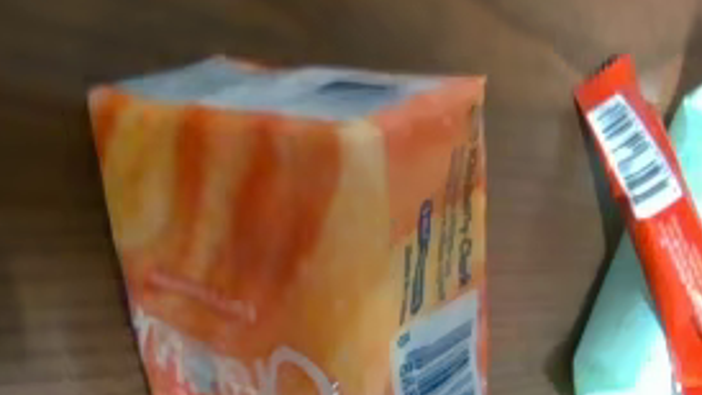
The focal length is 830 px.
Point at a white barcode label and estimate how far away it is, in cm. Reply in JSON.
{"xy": [634, 157], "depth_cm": 22.4}
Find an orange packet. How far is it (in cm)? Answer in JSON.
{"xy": [293, 178], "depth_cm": 9.0}
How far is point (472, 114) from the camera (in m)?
0.097
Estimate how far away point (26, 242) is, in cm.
11.5
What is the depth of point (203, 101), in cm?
10.3
